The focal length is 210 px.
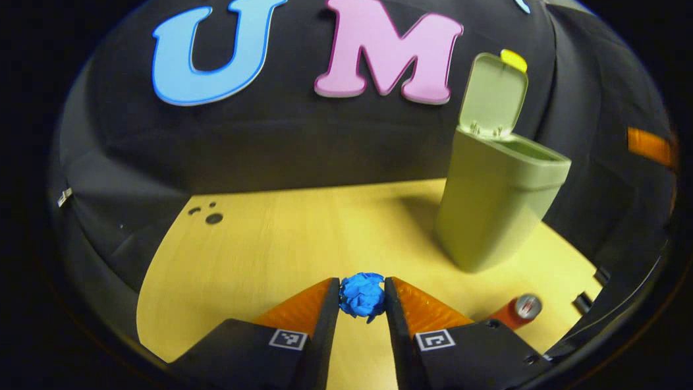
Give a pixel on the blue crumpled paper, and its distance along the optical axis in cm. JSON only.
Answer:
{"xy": [362, 296], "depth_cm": 11.9}

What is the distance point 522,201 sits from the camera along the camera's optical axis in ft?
0.784

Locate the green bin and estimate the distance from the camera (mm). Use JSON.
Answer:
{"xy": [497, 208], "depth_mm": 274}

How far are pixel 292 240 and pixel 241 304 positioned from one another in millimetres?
198

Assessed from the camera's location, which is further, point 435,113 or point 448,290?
point 435,113

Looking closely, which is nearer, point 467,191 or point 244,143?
point 467,191

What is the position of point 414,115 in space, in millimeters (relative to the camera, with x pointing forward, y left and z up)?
(483, -171, 229)

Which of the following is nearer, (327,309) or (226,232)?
(327,309)

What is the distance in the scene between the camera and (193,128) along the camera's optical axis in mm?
373

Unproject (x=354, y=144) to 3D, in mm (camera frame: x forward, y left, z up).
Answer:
(510, -18, 142)

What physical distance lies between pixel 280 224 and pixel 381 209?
0.260m

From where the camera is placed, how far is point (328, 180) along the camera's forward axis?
22.44 inches

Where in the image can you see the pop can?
[516, 311]

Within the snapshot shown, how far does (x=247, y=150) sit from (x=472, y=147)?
479 millimetres

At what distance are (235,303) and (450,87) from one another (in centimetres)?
71.0

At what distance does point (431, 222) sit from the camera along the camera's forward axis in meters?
0.502

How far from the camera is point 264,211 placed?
52.4 centimetres

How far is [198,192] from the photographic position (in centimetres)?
51.2

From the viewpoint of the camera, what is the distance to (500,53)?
1.200 ft

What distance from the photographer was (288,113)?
0.416 metres

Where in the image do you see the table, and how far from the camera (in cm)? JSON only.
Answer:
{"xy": [306, 234], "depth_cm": 46.0}
